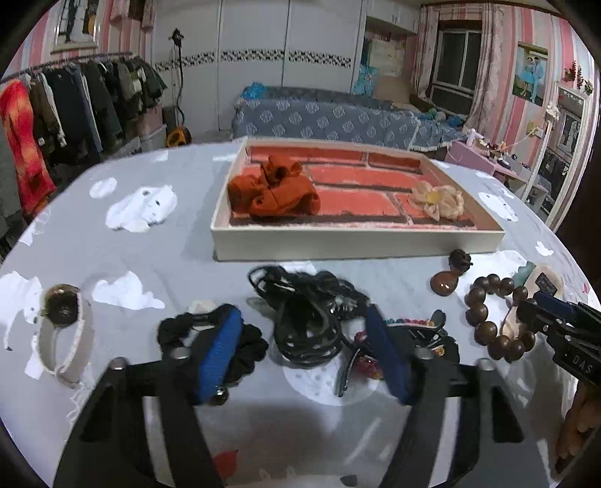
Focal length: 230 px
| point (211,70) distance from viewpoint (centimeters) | 231.6 |
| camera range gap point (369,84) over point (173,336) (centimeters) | 261.8 |
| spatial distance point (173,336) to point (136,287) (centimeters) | 7.3 |
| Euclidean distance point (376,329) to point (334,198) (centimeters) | 20.5 |
